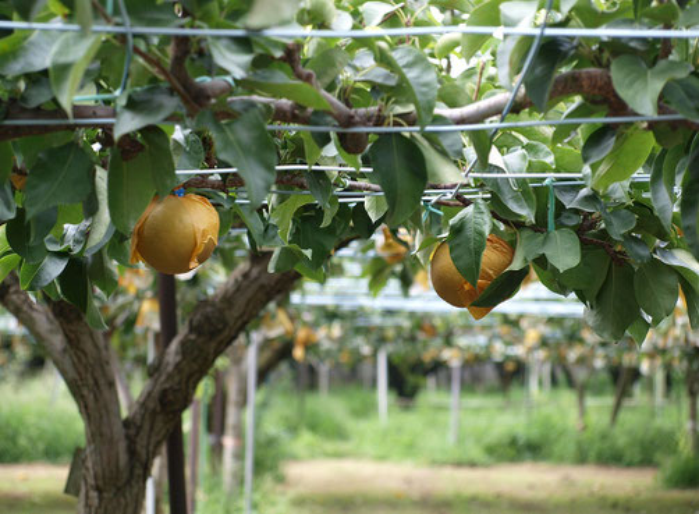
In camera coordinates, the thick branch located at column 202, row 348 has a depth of 3.26 m.
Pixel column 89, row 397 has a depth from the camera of 3.23 m.
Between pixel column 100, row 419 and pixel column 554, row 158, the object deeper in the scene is pixel column 100, row 419.
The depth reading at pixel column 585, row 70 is 2.24 m.
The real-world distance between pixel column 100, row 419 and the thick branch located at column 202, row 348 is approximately 0.32 m.
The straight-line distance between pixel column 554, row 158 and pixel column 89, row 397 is 1.43 m.
